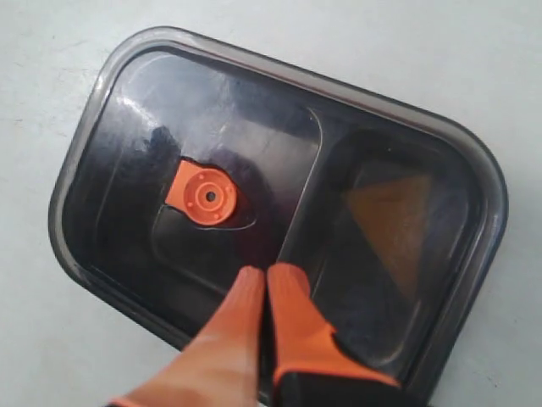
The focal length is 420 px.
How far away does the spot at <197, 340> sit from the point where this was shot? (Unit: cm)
7.8
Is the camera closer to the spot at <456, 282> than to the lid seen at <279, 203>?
Yes.
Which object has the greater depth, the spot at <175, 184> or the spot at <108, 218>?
spot at <108, 218>
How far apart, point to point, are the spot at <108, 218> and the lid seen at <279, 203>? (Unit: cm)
11.7
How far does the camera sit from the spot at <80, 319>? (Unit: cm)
32.7
